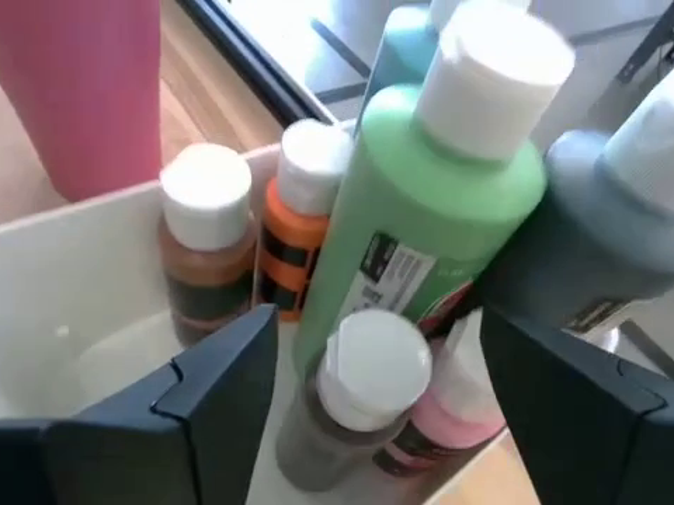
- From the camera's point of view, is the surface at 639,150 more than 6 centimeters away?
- yes
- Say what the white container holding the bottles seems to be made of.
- It seems to be made of plastic.
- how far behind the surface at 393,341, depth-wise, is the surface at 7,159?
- 13.7 centimeters
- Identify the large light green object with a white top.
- It is a bottle that looks like it holds craft paint.
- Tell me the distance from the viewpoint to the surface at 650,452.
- 5.7 centimeters
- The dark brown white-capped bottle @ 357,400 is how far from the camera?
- 11.2 centimeters
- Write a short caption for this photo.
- A robot gripper reaches toward paint bottles in a white container.
